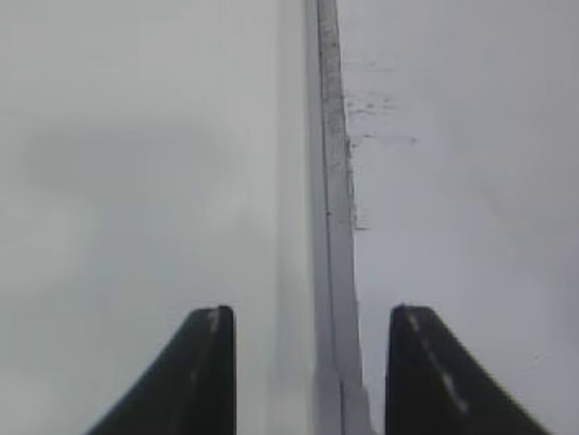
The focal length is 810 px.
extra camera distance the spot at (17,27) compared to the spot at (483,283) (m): 0.091
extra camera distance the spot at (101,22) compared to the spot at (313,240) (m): 0.081
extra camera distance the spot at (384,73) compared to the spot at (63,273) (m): 0.063
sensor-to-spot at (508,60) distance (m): 0.412
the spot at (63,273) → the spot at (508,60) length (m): 0.241
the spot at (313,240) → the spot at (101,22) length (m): 0.179
